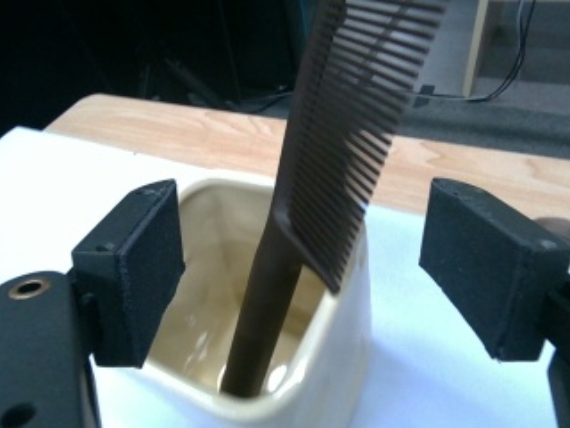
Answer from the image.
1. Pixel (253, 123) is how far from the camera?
about 39.9 cm
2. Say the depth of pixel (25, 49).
about 100.4 cm
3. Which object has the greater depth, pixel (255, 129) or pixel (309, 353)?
pixel (255, 129)
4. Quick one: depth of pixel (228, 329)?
about 21.8 cm
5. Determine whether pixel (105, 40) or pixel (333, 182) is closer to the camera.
pixel (333, 182)
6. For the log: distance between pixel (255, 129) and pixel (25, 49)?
about 96.8 cm
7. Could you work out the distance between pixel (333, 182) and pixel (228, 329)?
about 13.8 cm
